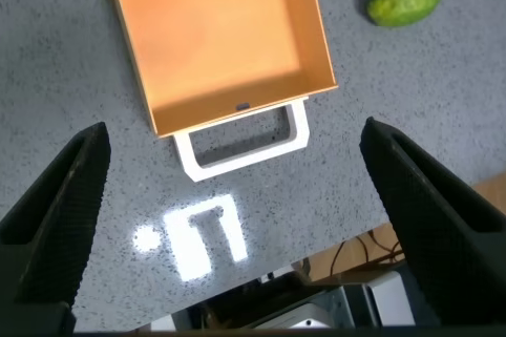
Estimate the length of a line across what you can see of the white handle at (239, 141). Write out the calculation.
Actual size ≈ 14.6 cm
Edge pixels: (181, 159), (307, 122)
Size in pixels = √((307 - 181)² + (159 - 122)²) = 131 px
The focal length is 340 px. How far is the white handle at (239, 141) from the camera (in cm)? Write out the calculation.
Depth = focal length × actual size / size in pixels = 340 × 14.6 / 131 = 37.9 cm
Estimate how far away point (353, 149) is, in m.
0.434
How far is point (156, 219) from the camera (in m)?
0.378
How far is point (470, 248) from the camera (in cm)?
7.0
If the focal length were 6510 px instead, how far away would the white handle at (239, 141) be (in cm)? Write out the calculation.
Depth = focal length × actual size / size in pixels = 6510 × 14.6 / 131 = 725.5 cm
